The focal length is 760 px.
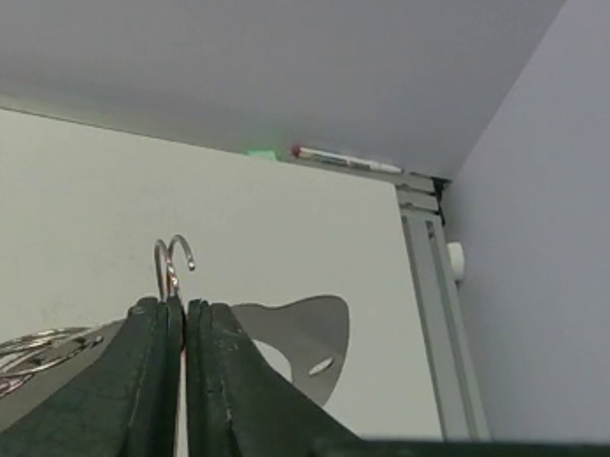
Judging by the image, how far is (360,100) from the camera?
0.829 meters

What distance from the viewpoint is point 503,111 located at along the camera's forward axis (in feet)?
2.731

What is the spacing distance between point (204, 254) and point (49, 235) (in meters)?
0.143

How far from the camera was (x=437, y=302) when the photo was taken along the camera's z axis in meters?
0.775

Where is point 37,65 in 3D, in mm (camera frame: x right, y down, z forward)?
(-282, -173, 770)

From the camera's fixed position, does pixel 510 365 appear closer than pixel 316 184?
Yes

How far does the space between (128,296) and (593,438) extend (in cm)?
37.9

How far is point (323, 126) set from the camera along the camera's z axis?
0.855 meters

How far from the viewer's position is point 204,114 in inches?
32.81

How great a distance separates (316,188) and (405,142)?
0.127 meters

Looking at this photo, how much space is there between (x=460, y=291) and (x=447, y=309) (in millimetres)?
66

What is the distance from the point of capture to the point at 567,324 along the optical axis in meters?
0.658

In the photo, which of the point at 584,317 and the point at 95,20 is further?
the point at 95,20

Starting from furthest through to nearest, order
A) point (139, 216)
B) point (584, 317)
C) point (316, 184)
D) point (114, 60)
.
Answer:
point (316, 184), point (114, 60), point (139, 216), point (584, 317)

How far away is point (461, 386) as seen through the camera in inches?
28.24

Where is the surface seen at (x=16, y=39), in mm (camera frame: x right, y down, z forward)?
(-296, -195, 744)

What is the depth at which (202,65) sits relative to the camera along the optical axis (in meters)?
0.784
